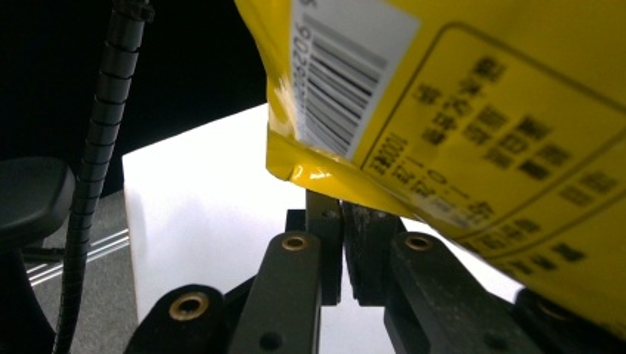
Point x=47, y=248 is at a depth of 1119 millimeters.
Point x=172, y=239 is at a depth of 255 millimeters.
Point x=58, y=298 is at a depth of 994 millimeters.
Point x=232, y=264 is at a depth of 232 millimeters.
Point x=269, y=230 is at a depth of 249 millimeters.
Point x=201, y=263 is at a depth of 236 millimeters.
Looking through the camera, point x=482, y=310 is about 56 millimeters away.
